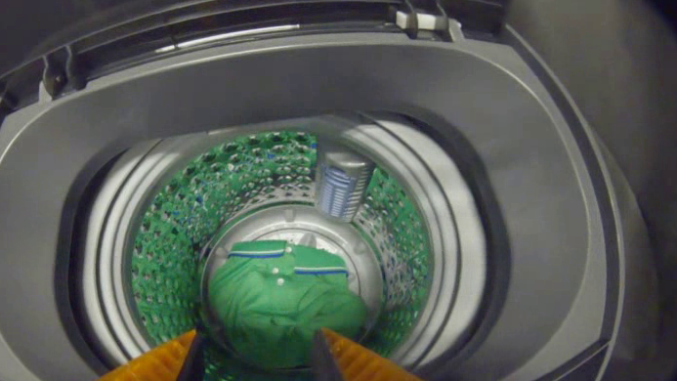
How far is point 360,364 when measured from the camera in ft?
0.366

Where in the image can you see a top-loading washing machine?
(296, 92)

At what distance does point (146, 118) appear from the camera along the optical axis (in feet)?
0.492

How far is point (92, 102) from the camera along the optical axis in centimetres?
12.7

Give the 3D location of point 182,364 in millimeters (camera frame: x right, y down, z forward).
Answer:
(-60, 82, 97)

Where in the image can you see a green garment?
(281, 302)

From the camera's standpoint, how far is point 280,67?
0.488 feet

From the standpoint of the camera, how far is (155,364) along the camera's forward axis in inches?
3.64

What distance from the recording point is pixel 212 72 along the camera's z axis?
0.458ft

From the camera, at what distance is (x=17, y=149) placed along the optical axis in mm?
104

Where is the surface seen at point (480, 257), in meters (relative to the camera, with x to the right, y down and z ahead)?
(0.094, 0.046, 0.185)

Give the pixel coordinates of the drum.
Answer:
(179, 238)

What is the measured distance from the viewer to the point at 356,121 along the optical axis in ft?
0.675
